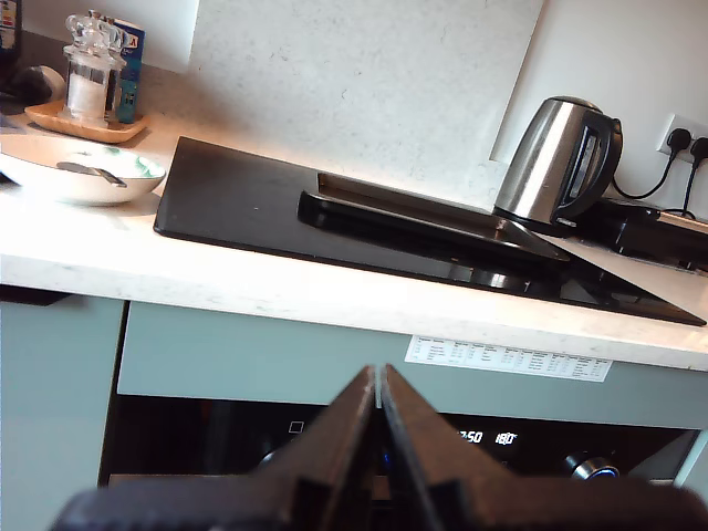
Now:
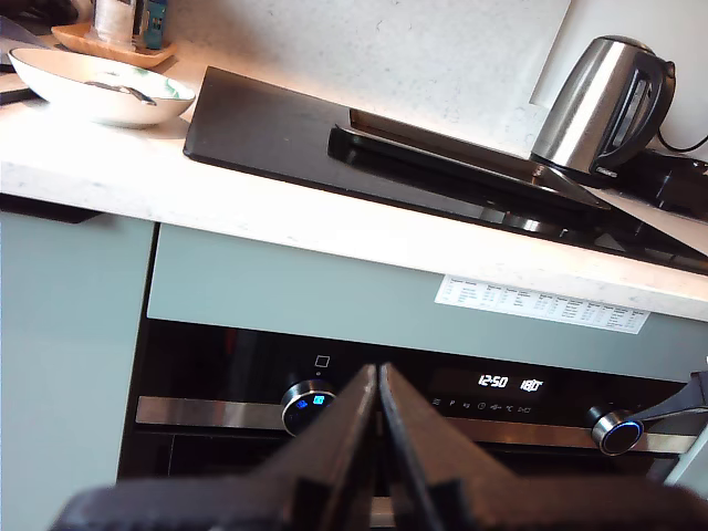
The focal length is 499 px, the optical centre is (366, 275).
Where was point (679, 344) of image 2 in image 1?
[644, 389]
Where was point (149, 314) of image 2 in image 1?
[120, 390]
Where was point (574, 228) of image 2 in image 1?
[537, 280]
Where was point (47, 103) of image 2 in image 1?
[19, 186]
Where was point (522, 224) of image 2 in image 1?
[489, 279]
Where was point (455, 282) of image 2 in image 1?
[423, 341]
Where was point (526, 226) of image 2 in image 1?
[492, 281]
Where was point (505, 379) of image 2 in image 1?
[479, 434]
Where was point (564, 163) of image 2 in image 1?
[526, 215]
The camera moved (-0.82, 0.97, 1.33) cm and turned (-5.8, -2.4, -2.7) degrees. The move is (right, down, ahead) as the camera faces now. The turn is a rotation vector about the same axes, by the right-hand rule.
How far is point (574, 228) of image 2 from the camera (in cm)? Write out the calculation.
In image 1: (537, 280)
Lens distortion: small
Without the rotation = (537, 280) rotated by (5.8, 2.4, 2.7) degrees = (562, 238)
Disparity in x = 562 - 574 = -12 px
Pixels from centre = 562 - 366 = 196 px
Depth = (focal length * move right - pixels from centre * move ahead) / disparity = (499 * (-0.82) - 196 * 1.33) / (-12) = (-409.18 - 260.68) / (-12) = -669.86 / (-12) = 55.8 cm
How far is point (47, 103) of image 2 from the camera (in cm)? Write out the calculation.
In image 1: (19, 186)
Lens distortion: small
Without the rotation = (19, 186) rotated by (5.8, 2.4, 2.7) degrees = (47, 120)
Disparity in y = 120 - 103 = 17 px
Pixels from centre = 120 - 275 = -155 px
Depth = (focal length * move down - pixels from centre * move ahead) / disparity = (499 * 0.97 - (-155) * 1.33) / 17 = (484.03 - (-206.15)) / 17 = 690.18 / 17 = 40.6 cm
